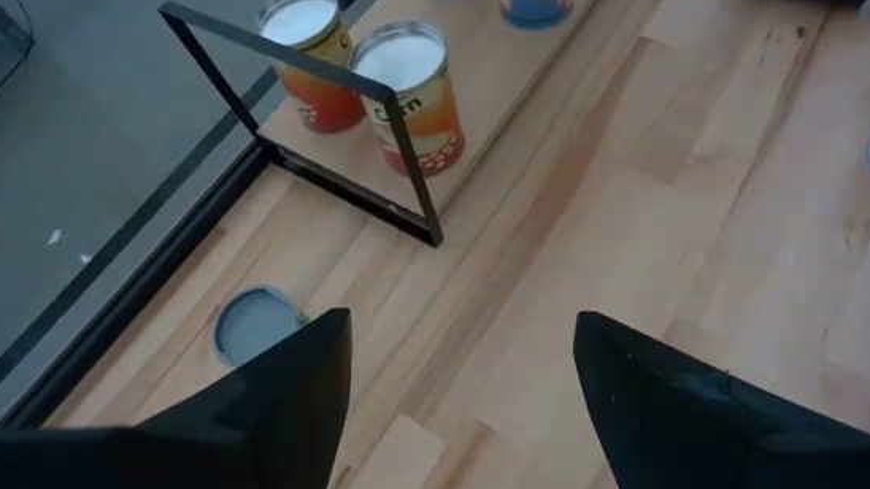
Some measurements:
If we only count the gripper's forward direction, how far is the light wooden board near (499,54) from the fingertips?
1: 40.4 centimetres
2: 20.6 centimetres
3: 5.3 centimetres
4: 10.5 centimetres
1
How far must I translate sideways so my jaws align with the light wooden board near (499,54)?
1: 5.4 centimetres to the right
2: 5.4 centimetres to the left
1
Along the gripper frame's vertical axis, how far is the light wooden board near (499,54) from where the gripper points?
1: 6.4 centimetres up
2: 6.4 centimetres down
1
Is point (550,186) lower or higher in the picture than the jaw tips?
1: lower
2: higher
2
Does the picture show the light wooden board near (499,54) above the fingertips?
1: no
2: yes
2
